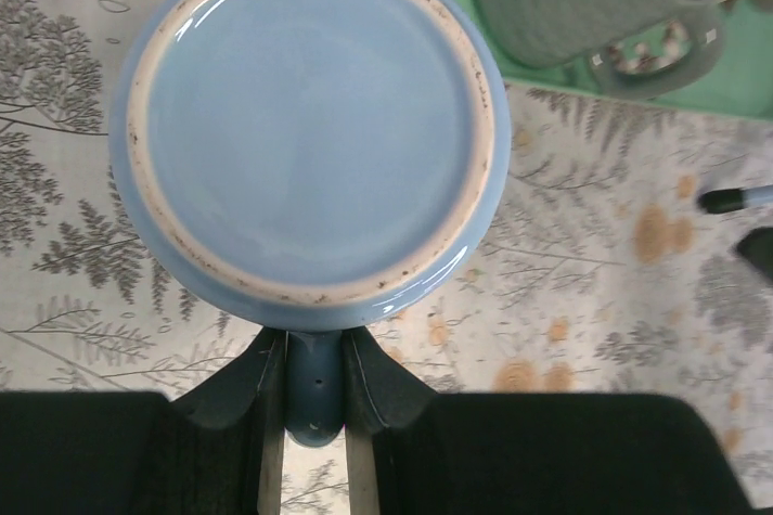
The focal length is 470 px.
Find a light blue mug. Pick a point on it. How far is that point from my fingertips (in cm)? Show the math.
Where the fingertips would meet: at (318, 318), depth ~ 14.9 cm
Light blue mug: at (311, 121), depth ~ 11.1 cm
Forward = object depth - fingertip depth = 11.1 - 14.9 = -3.8 cm
Right of the fingertips ~ -0.1 cm
Down from the fingertips ~ -5.2 cm
Distance = sqrt(forward**2 + right**2 + down**2) = sqrt((-3.8)**2 + (-0.1)**2 + (-5.2)**2) = 6.4 cm
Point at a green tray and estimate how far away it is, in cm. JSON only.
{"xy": [739, 91], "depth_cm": 38.4}
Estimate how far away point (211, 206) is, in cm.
10.9
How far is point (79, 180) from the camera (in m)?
0.191
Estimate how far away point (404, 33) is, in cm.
11.4
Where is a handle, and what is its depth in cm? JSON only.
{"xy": [621, 86], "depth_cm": 27.6}
